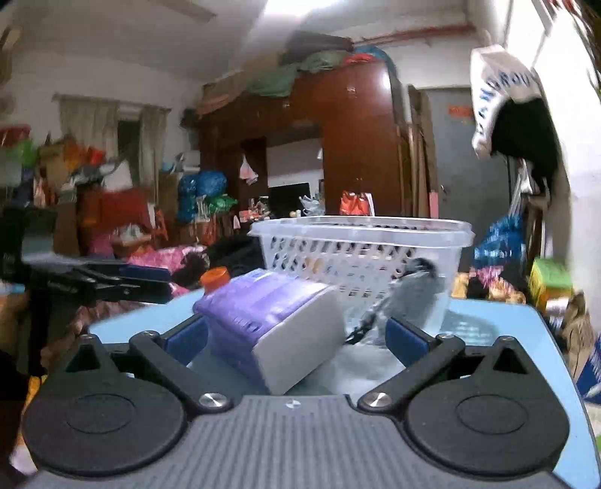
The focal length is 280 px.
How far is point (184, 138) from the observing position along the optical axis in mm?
3728

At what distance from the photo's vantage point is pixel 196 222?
320.1 centimetres

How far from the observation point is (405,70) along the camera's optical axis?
98.29 inches

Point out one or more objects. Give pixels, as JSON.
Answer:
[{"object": "dark packet", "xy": [409, 297]}, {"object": "box", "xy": [270, 324]}]

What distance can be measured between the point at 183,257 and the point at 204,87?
2.88 metres

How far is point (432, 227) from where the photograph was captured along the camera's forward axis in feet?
1.27

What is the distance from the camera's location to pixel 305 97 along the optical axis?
8.670 ft

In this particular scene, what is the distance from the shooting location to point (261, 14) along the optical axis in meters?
2.34

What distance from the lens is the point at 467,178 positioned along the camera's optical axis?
2.23 metres

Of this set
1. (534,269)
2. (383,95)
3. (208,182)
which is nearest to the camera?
(534,269)

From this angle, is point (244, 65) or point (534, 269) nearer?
point (534, 269)

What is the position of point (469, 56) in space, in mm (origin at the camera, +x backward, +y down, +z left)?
(-2044, -2128, -1860)

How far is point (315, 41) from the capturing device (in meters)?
2.52

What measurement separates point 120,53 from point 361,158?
3.50 meters

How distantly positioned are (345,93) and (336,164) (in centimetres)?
74.4

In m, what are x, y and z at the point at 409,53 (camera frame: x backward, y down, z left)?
(-2.415, -2.270, -1.265)

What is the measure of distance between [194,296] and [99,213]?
2.83 metres
